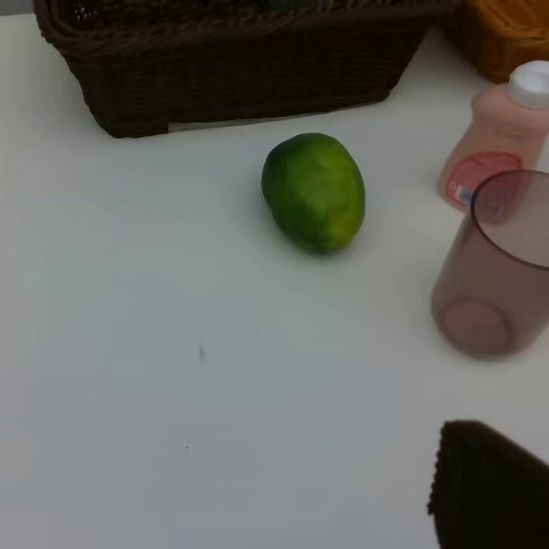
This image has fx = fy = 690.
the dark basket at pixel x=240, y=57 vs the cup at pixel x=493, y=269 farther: dark basket
